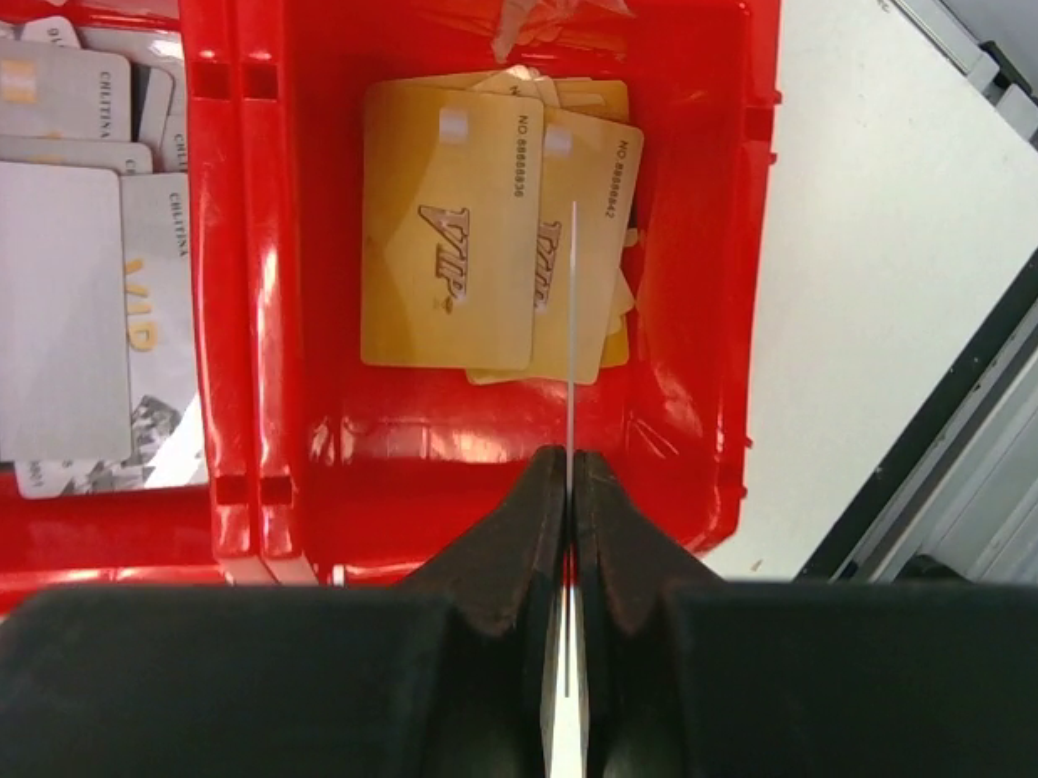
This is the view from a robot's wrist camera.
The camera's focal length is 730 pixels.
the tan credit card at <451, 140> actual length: 84 mm
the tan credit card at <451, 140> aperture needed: 52 mm
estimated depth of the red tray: 243 mm
